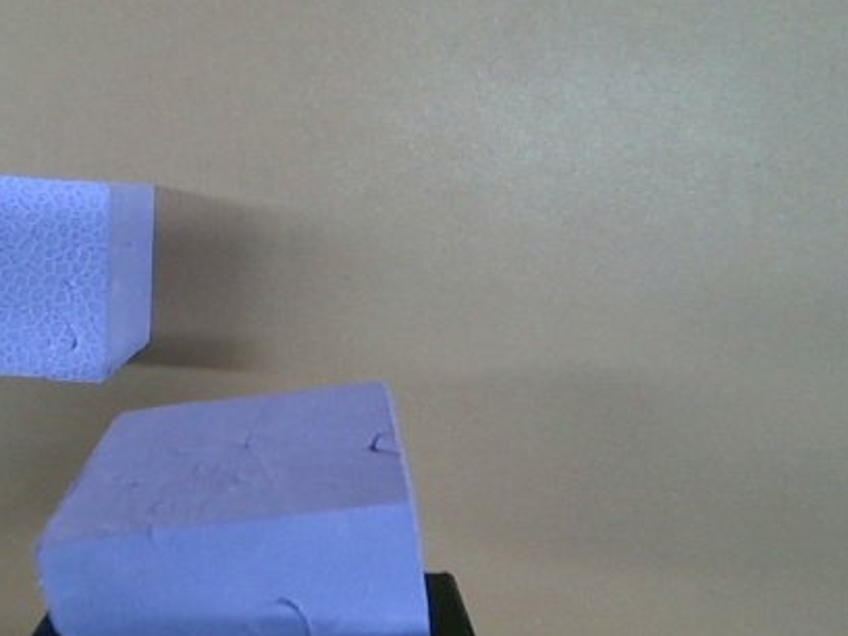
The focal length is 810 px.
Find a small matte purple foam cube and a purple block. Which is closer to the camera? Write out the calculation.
Small matte purple foam cube: at (32, 267), depth ~ 23.9 cm
Purple block: at (231, 562), depth ~ 11.8 cm
Compare the depths: 11.8 < 23.9
Answer: purple block
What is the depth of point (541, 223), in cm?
29.6
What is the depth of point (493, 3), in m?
0.28
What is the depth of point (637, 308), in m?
0.30
